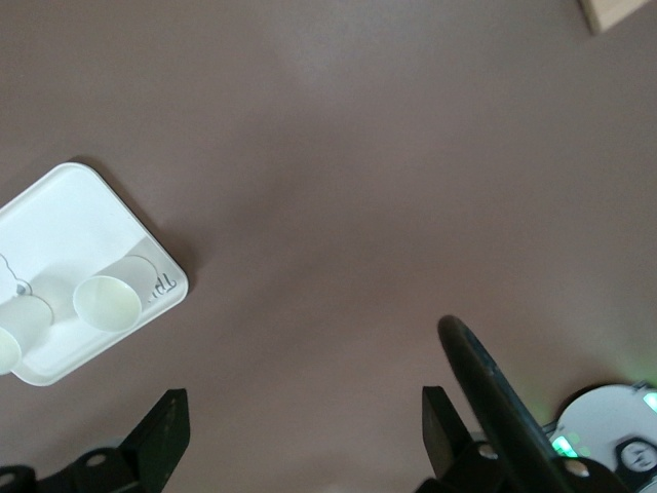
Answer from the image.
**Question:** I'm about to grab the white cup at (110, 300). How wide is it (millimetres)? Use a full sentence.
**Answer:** Width-wise, the white cup at (110, 300) comes in at 102mm.

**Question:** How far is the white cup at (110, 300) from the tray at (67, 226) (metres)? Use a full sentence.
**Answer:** Measured point to point, the white cup at (110, 300) and the tray at (67, 226) are 0.119m apart.

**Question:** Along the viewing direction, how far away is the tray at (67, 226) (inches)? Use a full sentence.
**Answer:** Along the camera's viewing axis, the tray at (67, 226) is 19.7in out.

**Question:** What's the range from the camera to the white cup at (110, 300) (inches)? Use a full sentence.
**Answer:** The estimated depth of the white cup at (110, 300) from the camera is 18.4in.

